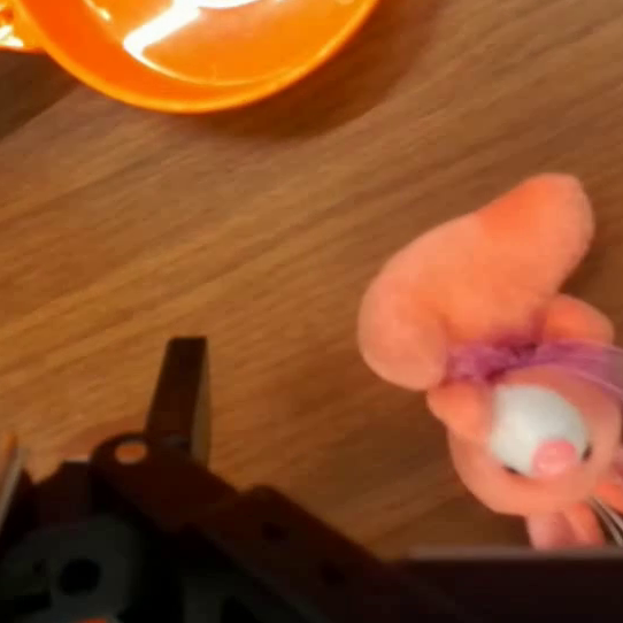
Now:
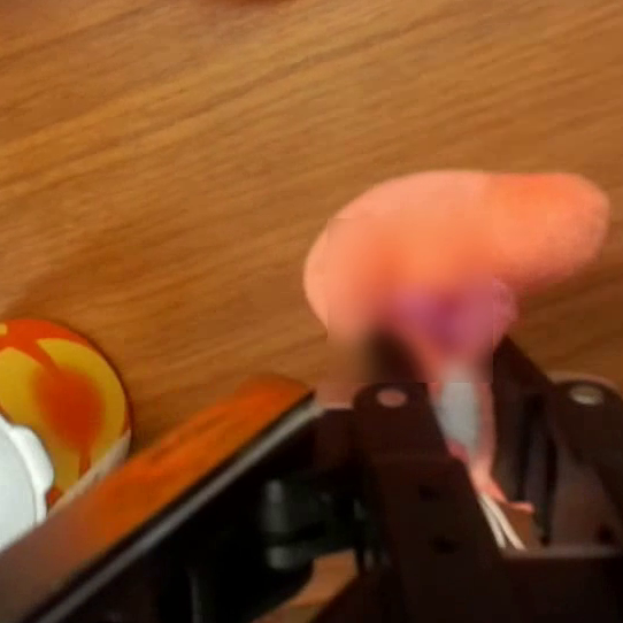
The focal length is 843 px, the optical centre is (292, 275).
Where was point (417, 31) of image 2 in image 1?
[474, 158]
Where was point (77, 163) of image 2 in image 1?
[82, 342]
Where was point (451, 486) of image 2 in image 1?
on the gripper
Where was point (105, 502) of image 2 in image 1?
on the gripper
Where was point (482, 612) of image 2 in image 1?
on the gripper
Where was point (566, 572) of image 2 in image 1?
on the gripper
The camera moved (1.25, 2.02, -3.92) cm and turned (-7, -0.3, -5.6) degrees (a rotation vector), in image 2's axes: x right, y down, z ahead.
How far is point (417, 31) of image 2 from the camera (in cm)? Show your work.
Same point in image 1: (474, 158)
Lens distortion: small
Without the rotation = (474, 158) rotated by (7, 0.3, 5.6) degrees = (499, 70)
Parallax in x = 499 - 417 = 82 px
Pixels from centre = 499 - 292 = 207 px
Depth = (focal length * move right - pixels from centre * move ahead) / parallax = (843 * 1.25 - 207 * (-3.92)) / 82 = (1053.75 - (-811.44)) / 82 = 1865.19 / 82 = 22.7 cm
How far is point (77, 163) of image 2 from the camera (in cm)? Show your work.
Same point in image 1: (82, 342)
Lens distortion: small
Without the rotation = (82, 342) rotated by (7, 0.3, 5.6) degrees = (86, 218)
Parallax in y = 218 - 163 = 55 px
Pixels from centre = 218 - 275 = -57 px
Depth = (focal length * move down - pixels from centre * move ahead) / parallax = (843 * 2.02 - (-57) * (-3.92)) / 55 = (1702.86 - 223.44) / 55 = 1479.42 / 55 = 26.9 cm
